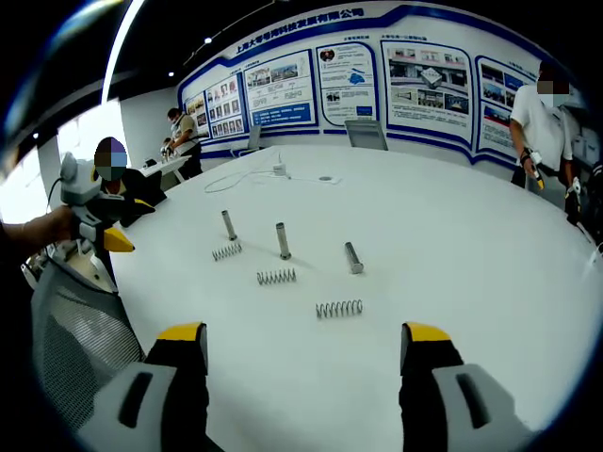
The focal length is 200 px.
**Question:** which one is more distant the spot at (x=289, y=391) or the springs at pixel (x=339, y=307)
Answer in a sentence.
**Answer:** Out of the spot at (x=289, y=391) and the springs at pixel (x=339, y=307), the one further from the camera is the springs at pixel (x=339, y=307).

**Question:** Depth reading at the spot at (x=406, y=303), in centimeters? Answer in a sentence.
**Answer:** The camera depth at the spot at (x=406, y=303) is 20.7 centimeters.

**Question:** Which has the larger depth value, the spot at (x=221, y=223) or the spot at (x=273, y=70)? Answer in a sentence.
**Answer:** From the camera's viewpoint, the farther of the spot at (x=221, y=223) and the spot at (x=273, y=70) is the spot at (x=273, y=70).

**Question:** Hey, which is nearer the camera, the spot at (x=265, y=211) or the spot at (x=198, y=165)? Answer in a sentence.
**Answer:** Looking at the spot at (x=265, y=211) and the spot at (x=198, y=165), the camera sits closer to the spot at (x=265, y=211).

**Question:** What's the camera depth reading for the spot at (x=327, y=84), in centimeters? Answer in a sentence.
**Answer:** The distance between the lens and the spot at (x=327, y=84) is 182.5 centimeters.

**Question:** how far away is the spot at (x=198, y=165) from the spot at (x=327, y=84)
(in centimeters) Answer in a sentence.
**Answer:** distance from the spot at (x=327, y=84) to the spot at (x=198, y=165) is roughly 193.7 centimeters

